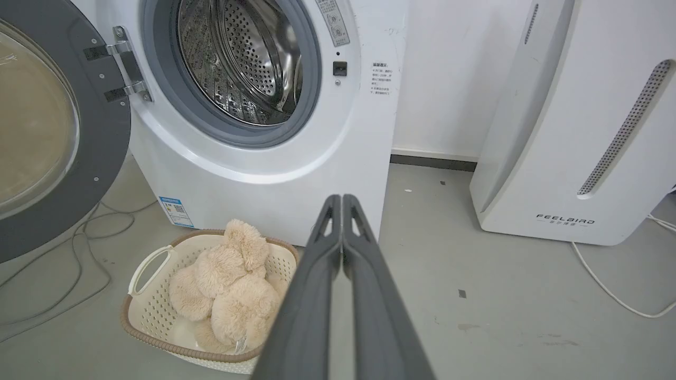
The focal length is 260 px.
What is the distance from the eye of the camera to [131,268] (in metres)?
0.69

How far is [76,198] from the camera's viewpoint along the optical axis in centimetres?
45.8

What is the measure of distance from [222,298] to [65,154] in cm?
37.1

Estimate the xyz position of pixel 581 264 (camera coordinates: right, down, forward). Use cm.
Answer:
(65.5, 20.9, 66.5)

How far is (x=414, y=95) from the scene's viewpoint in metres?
0.89

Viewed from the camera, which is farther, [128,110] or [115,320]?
[115,320]

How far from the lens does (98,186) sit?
487 mm

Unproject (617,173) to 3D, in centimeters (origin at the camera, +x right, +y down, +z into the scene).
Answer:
(62.1, -2.7, 54.5)

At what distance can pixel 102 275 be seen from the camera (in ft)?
2.21

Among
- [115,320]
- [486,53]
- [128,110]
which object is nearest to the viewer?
[128,110]

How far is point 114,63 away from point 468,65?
2.938 ft

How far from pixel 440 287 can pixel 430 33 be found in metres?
0.72

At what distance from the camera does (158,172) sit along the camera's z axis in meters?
0.64

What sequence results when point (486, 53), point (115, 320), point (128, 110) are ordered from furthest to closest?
point (486, 53)
point (115, 320)
point (128, 110)

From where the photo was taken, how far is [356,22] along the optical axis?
359 mm

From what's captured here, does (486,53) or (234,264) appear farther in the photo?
(486,53)

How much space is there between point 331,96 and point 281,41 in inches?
17.27

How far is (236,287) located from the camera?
502 mm

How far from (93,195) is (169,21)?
1.191ft

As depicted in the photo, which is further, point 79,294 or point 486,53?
point 486,53

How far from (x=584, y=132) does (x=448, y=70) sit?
1.404ft

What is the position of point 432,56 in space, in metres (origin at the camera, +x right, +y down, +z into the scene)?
(0.297, -0.405, 0.800)

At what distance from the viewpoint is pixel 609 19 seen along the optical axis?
397 mm
